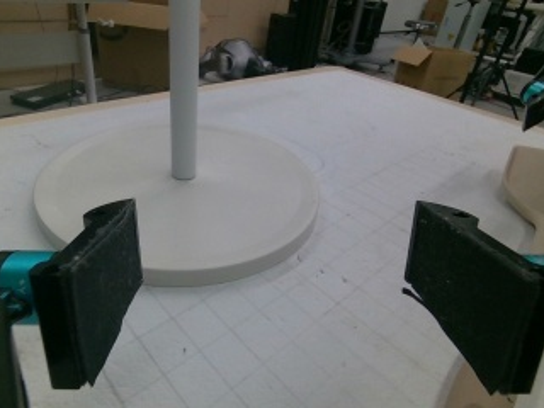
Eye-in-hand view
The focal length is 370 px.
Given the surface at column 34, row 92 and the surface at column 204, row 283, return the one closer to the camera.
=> The surface at column 204, row 283.
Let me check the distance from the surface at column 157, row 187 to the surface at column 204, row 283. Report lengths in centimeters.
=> Roughly 9.1 cm.
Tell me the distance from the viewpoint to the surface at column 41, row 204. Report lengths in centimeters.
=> Roughly 22.4 cm.
